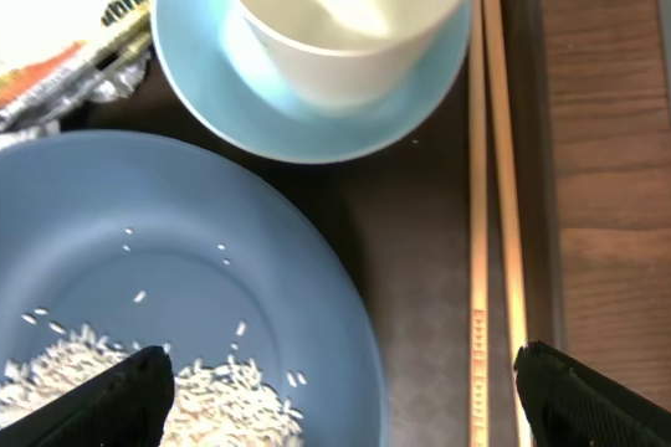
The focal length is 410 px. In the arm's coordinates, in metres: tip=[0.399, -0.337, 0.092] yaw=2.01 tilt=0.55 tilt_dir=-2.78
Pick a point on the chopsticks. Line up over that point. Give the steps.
Chopsticks: pixel (477, 248)
Spot straight below the gripper: (331, 327)
Error right in the image: about 0.067 m
Error up in the image: about 0.032 m
Image right, in the arm's axes = (cos(yaw), sin(yaw)) = (cos(2.01), sin(2.01)) = (-0.425, 0.905)
Image up, in the arm's axes = (-sin(yaw), cos(yaw)) = (-0.905, -0.425)
Move = error right * image right + error up * image up = 0.067 * (-0.425, 0.905) + 0.032 * (-0.905, -0.425) = (-0.057, 0.047) m
New position = tip + move = (0.399, -0.337) + (-0.057, 0.047) = (0.342, -0.290) m
Distance to move = sqrt((-0.057)^2 + 0.047^2) = 0.074 m
Lined up before the move (within 0.02 m)? 0.074 >= 0.02, so no
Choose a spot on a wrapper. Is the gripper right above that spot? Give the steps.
Wrapper: pixel (49, 62)
Spot straight below the gripper: (331, 327)
Error right in the image: about -0.118 m
Error up in the image: about 0.105 m
Image right, in the arm's axes = (cos(yaw), sin(yaw)) = (cos(2.01), sin(2.01)) = (-0.425, 0.905)
Image up, in the arm's axes = (-sin(yaw), cos(yaw)) = (-0.905, -0.425)
Move = error right * image right + error up * image up = -0.118 * (-0.425, 0.905) + 0.105 * (-0.905, -0.425) = (-0.045, -0.151) m
New position = tip + move = (0.399, -0.337) + (-0.045, -0.151) = (0.354, -0.488) m
Distance to move = sqrt((-0.045)^2 + (-0.151)^2) = 0.158 m
Lined up (within 0.02 m)? 0.158 >= 0.02, so no
